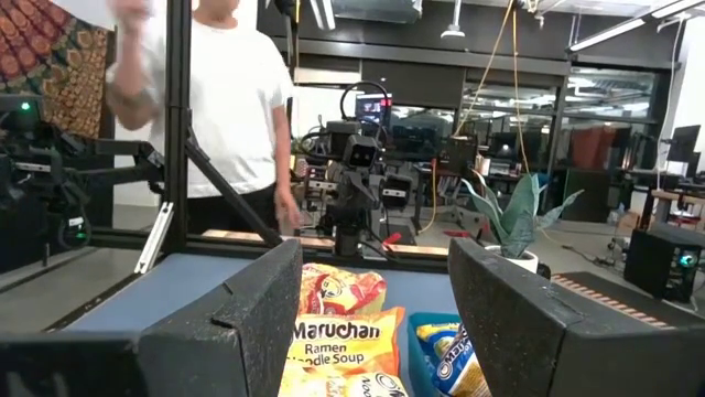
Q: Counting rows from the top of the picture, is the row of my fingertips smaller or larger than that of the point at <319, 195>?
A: The row number is larger for the fingertips.
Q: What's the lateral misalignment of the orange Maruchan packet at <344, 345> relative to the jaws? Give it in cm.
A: It's 1.6 cm left.
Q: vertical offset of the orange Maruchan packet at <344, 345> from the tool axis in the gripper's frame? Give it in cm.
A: It's 16.2 cm down in the gripper's frame.
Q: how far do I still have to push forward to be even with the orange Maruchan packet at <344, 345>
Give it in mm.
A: 137 mm ahead.
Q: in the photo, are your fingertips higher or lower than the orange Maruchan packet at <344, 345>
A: The fingertips are higher in the photo.
